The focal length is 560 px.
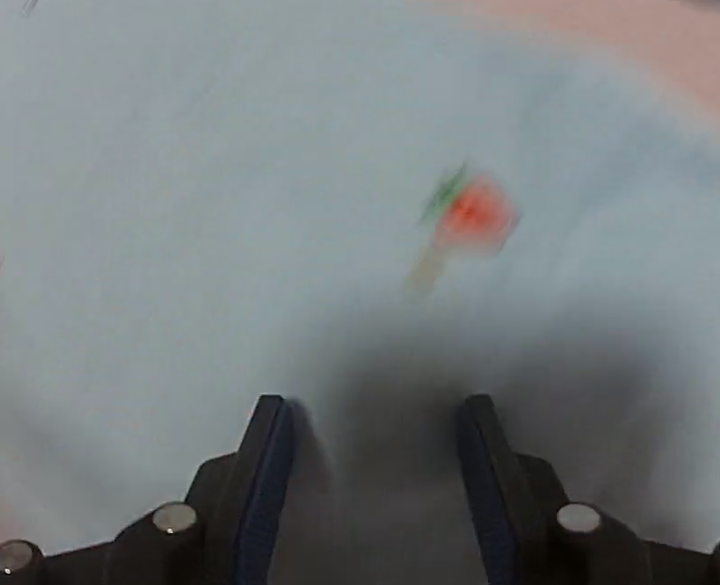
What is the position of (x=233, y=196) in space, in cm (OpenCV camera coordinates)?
(-3.1, -2.3, 13.1)

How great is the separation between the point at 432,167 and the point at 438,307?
0.035m

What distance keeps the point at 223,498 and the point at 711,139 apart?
0.477 feet

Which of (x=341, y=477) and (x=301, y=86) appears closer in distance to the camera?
(x=341, y=477)

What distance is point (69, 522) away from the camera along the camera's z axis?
4.35 inches

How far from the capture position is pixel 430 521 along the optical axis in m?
0.108

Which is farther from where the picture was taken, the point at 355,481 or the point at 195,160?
the point at 195,160

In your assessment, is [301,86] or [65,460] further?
[301,86]

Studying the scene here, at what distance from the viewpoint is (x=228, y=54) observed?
146 millimetres

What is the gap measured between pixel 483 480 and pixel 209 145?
0.103 meters

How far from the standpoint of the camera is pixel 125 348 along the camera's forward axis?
0.122 m

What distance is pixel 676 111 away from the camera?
0.425 feet

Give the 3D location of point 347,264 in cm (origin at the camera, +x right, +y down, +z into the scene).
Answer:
(-0.3, -0.6, 12.3)

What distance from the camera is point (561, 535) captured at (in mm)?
73

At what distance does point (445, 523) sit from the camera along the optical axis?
10.7 centimetres

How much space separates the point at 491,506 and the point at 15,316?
12.4 centimetres

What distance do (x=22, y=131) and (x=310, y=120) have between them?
0.095m

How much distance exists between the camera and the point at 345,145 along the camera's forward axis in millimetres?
133

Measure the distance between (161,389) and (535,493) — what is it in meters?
0.081

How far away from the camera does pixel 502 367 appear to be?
11.4cm

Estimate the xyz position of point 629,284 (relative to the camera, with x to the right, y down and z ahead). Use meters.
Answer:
(0.061, -0.001, 0.115)
